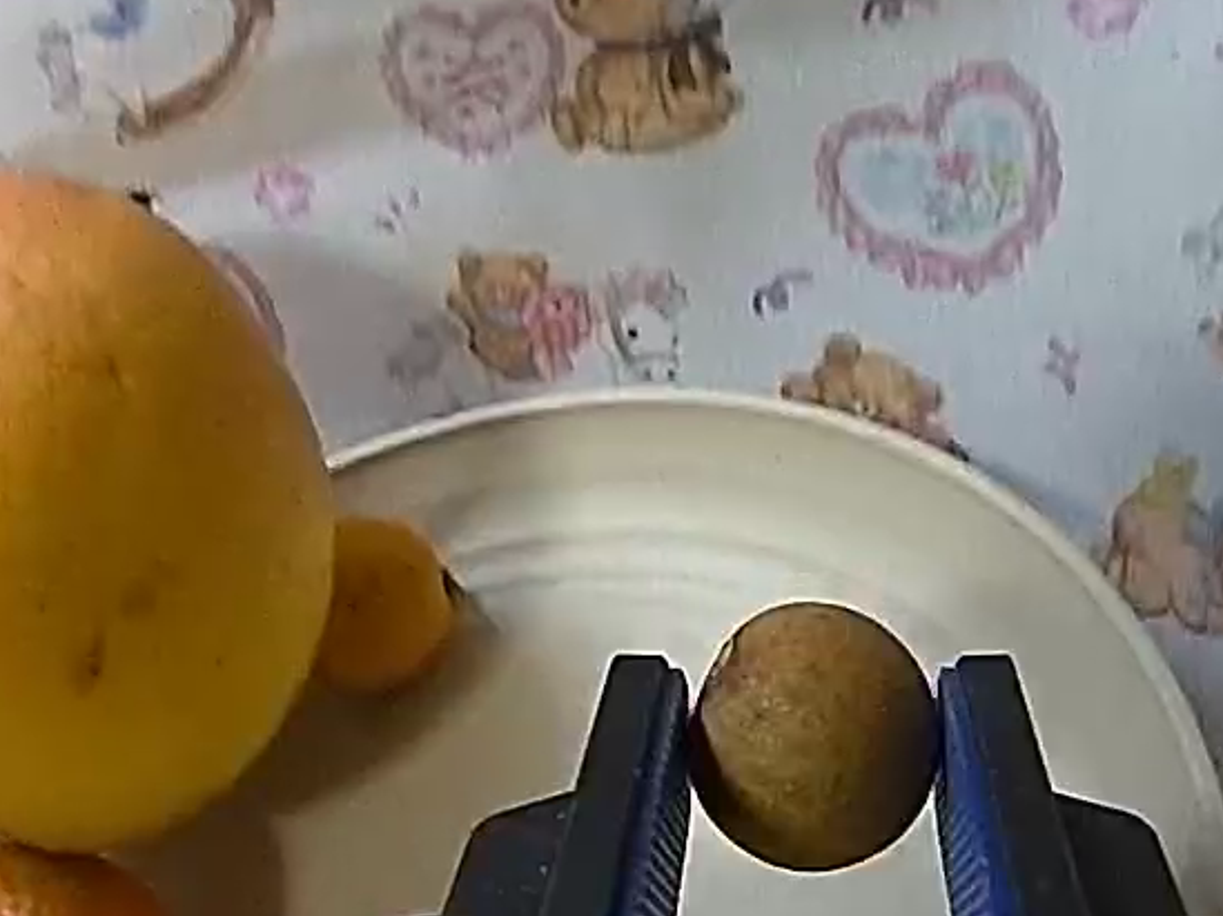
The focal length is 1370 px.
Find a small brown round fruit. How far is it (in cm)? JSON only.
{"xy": [814, 736], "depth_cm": 11.0}
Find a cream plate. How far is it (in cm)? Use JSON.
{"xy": [1036, 558], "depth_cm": 17.1}
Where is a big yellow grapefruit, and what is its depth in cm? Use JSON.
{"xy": [45, 502], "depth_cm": 13.6}
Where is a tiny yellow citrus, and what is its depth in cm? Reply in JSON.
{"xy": [384, 602], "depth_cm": 20.0}
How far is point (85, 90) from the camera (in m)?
0.20
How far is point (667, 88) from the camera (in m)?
0.20
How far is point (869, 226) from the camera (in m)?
0.20
